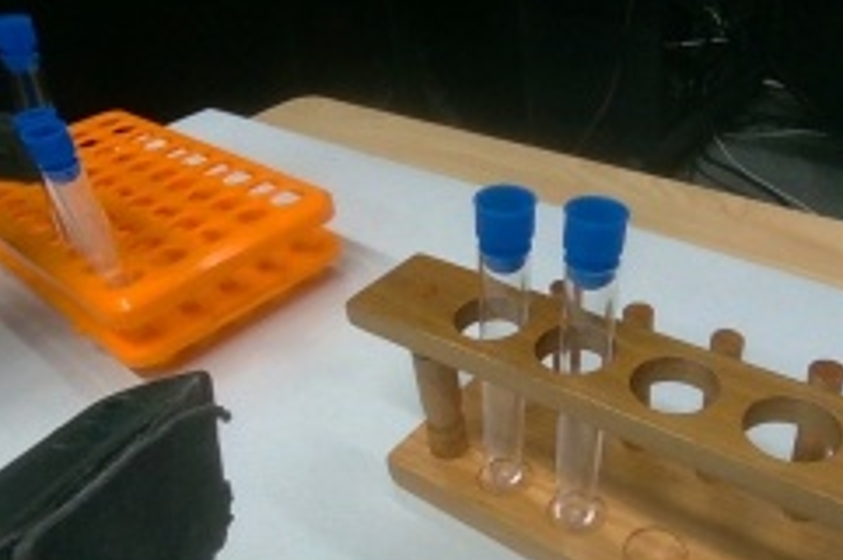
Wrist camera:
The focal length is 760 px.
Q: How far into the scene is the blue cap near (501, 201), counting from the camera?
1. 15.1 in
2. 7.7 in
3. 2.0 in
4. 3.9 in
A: 2. 7.7 in
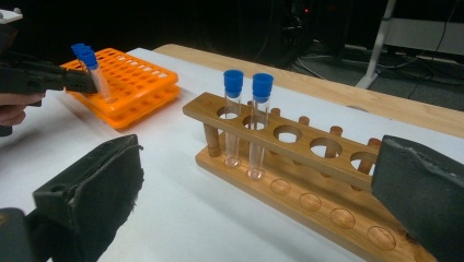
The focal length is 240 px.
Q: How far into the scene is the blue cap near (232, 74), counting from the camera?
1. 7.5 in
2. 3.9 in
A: 1. 7.5 in
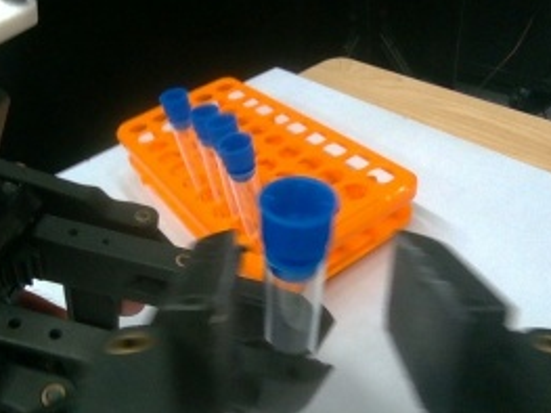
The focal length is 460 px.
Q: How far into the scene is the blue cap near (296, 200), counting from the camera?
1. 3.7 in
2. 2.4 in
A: 1. 3.7 in
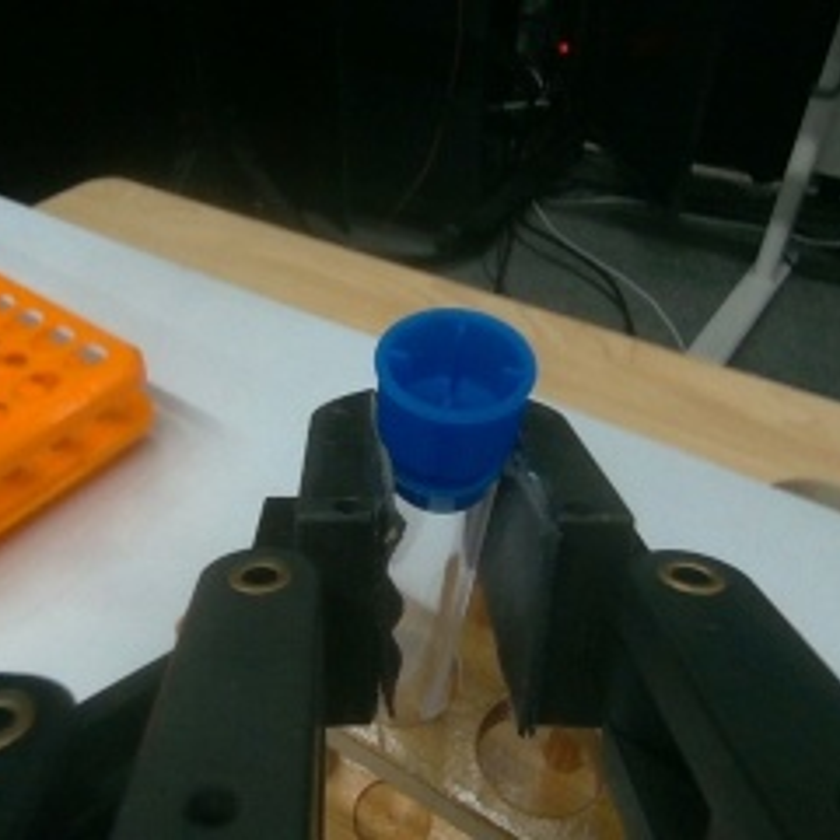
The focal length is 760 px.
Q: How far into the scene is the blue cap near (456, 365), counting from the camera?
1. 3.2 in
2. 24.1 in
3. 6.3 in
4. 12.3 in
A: 1. 3.2 in
